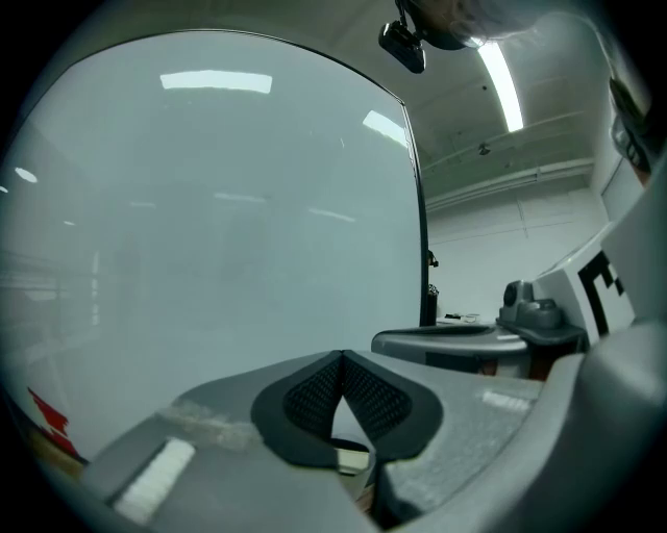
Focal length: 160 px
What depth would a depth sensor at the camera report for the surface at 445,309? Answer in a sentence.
In camera coordinates, the surface at 445,309 has a depth of 2.451 metres.
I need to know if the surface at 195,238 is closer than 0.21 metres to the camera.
yes
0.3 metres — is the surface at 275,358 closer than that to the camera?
yes
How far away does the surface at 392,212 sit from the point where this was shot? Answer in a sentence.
In camera coordinates, the surface at 392,212 has a depth of 0.242 metres.
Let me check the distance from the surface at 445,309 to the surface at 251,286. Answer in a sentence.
distance from the surface at 445,309 to the surface at 251,286 is roughly 3.153 metres
